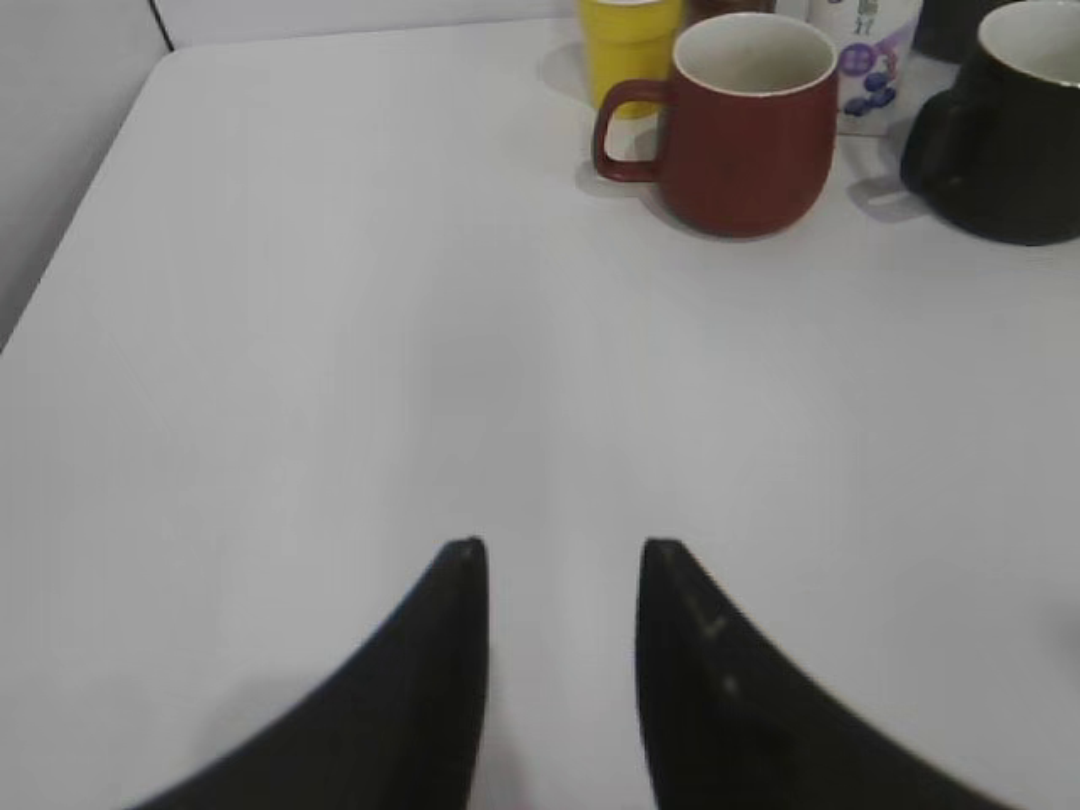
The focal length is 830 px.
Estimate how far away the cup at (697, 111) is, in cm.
40.4
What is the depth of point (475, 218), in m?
0.454
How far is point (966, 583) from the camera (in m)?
0.296
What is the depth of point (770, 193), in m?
0.399
